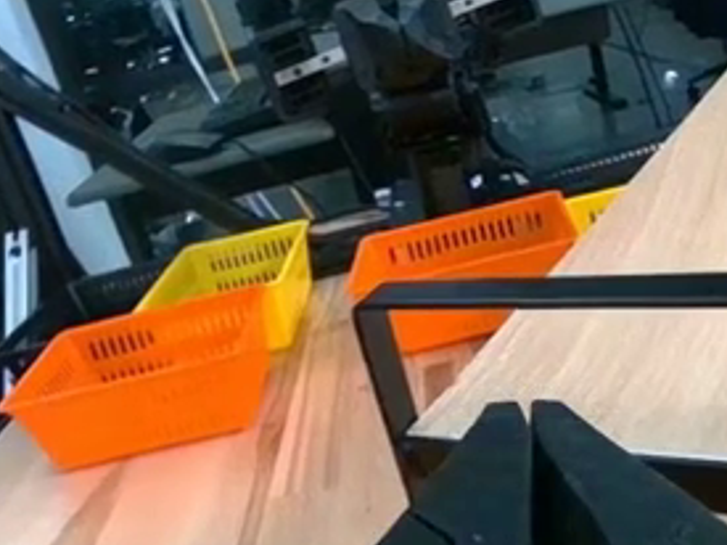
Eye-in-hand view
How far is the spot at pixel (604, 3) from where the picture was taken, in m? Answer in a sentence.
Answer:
The spot at pixel (604, 3) is at a depth of 1.097 m.
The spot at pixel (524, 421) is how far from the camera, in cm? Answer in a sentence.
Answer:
Relative to the camera, the spot at pixel (524, 421) sits at a depth of 9.7 cm.
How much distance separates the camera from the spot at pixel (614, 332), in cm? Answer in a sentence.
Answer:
The spot at pixel (614, 332) is at a depth of 20.2 cm.
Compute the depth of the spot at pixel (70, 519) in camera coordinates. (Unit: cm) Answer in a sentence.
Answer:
Looking through the camera, the spot at pixel (70, 519) is about 51.1 cm away.
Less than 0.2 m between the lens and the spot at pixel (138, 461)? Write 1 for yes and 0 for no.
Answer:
0
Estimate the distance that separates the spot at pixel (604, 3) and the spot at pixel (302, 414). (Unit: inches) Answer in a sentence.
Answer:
The vector from the spot at pixel (604, 3) to the spot at pixel (302, 414) has a length of 30.9 in.
